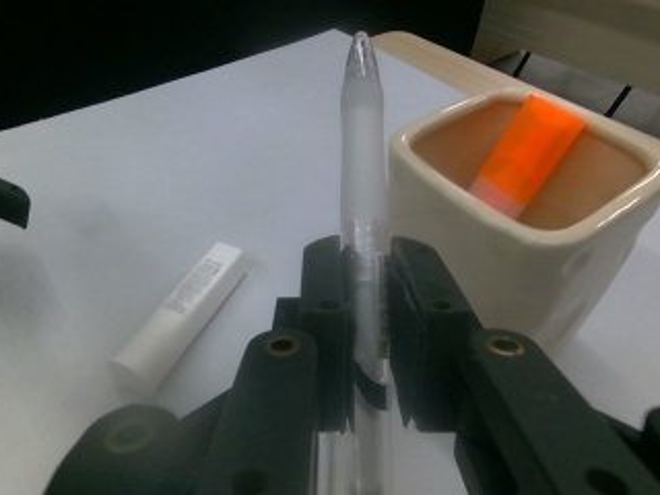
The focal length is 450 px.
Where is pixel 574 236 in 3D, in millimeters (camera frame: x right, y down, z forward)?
(72, -3, 132)

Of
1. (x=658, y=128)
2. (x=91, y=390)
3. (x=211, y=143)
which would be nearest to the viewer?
(x=91, y=390)

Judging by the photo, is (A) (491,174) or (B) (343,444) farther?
(A) (491,174)

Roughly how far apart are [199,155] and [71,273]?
0.13 metres

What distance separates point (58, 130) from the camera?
39.6cm

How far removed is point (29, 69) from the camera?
60.0 cm

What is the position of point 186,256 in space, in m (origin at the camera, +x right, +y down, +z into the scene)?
(-0.090, 0.006, 0.280)

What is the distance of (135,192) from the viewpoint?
0.33 metres

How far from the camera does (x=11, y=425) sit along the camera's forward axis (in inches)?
8.17

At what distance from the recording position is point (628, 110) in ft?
5.35

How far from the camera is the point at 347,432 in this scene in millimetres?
84

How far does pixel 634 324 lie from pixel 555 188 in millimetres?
94

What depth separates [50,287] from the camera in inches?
10.49

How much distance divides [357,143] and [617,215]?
9.4cm

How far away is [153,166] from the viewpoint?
1.151ft

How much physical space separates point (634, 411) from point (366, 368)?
0.18 m

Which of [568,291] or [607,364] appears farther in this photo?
[607,364]

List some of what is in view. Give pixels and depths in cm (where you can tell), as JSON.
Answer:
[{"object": "orange marker", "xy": [522, 153], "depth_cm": 18.3}, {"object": "translucent pen", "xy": [361, 207], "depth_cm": 9.4}, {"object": "cup", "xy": [529, 221]}]
